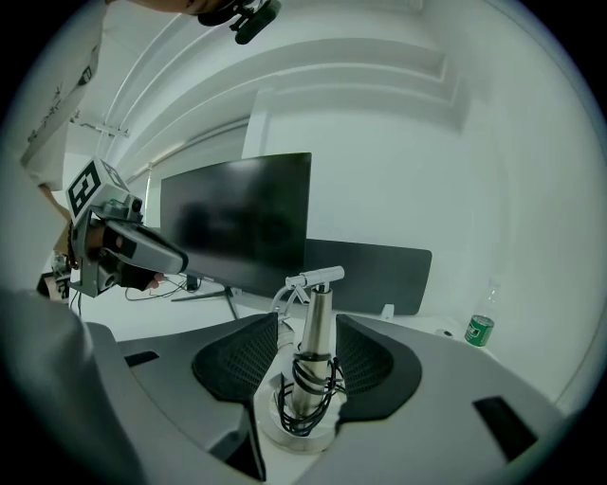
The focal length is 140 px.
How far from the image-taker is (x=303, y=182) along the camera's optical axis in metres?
0.309

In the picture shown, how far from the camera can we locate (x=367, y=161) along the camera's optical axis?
0.455 m

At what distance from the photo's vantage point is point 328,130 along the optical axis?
0.478m

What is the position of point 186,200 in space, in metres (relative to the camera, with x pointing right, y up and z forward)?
(-0.387, 0.138, 0.382)

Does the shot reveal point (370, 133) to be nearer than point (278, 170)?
No

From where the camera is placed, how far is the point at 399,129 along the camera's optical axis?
1.346 ft

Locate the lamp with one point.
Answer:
[315, 332]

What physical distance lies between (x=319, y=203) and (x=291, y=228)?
22.7cm

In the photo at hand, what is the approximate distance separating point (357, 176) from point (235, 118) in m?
0.931

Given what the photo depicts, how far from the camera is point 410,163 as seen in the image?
416 millimetres

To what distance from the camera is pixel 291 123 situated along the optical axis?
1.679 feet

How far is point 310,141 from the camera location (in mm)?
499

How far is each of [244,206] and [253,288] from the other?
224 millimetres

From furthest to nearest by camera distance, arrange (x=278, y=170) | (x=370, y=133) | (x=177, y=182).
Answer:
(x=370, y=133), (x=177, y=182), (x=278, y=170)

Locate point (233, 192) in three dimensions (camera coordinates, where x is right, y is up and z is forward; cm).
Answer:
(-18.5, 13.0, 34.3)

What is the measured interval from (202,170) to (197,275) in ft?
1.133

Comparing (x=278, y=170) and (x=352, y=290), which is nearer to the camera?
(x=278, y=170)

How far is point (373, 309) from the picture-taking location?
1.450ft
